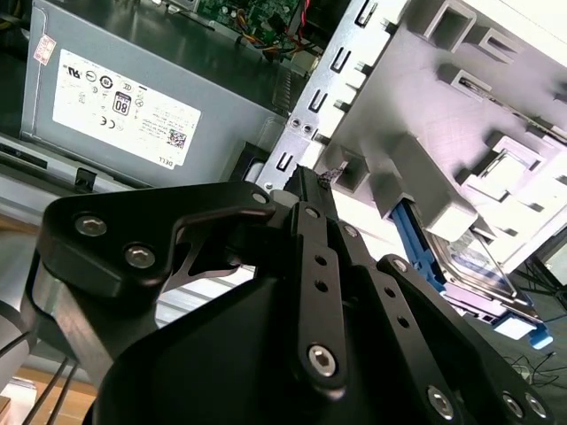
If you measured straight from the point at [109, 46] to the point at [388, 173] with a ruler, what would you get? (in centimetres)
A straight line from the point at [109, 46] to the point at [388, 173] would be 28.9 centimetres long.
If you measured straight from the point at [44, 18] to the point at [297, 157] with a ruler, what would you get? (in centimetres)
A straight line from the point at [44, 18] to the point at [297, 157] would be 14.4 centimetres long.
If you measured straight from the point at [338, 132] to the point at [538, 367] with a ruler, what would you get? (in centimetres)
A straight line from the point at [338, 132] to the point at [538, 367] would be 217.9 centimetres long.
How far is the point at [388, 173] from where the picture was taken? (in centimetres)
Measured from the camera, the point at [388, 173] is 37.9 centimetres away.
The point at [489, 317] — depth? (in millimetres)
The distance between the lens and the point at [489, 317] is 282 millimetres.
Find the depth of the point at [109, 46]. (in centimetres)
The camera sees the point at [109, 46] at a depth of 17.9 centimetres.
